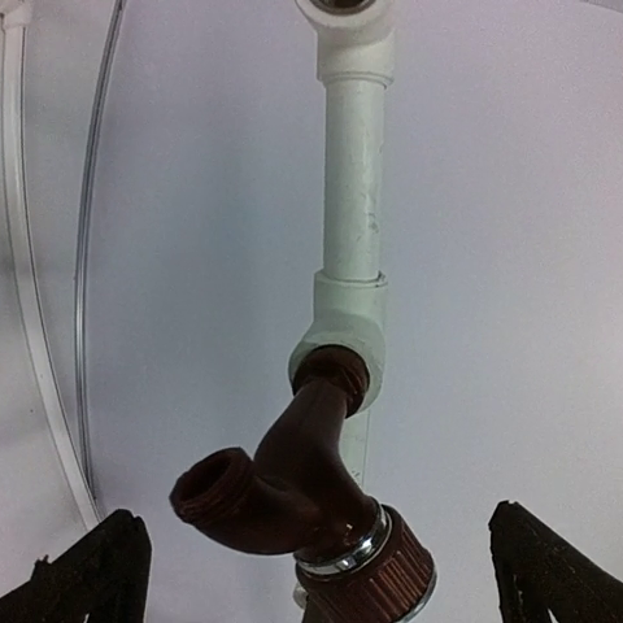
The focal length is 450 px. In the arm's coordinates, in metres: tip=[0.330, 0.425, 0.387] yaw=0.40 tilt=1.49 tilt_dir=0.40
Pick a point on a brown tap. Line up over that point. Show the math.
Brown tap: pixel (300, 487)
Where the gripper would land: (326, 536)
Error right in the image ~ 0.007 m, after correcting for the viewing angle (in raw pixels, the point is left of the landing spot)
Error up in the image ~ 0.010 m
Image right, in the arm's axes = (cos(yaw), sin(yaw)) = (cos(0.40), sin(0.40)) = (0.921, 0.389)
Image up, in the arm's axes = (-sin(yaw), cos(yaw)) = (-0.389, 0.921)
Move = error right * image right + error up * image up = 0.007 * (0.921, 0.389) + 0.010 * (-0.389, 0.921) = (0.003, 0.012) m
New position = tip + move = (0.330, 0.425) + (0.003, 0.012) = (0.333, 0.437) m
Distance to move = sqrt(0.003**2 + 0.012**2) = 0.012 m
Lined up to begin with (within 0.02 m)? 0.012 < 0.02, so yes
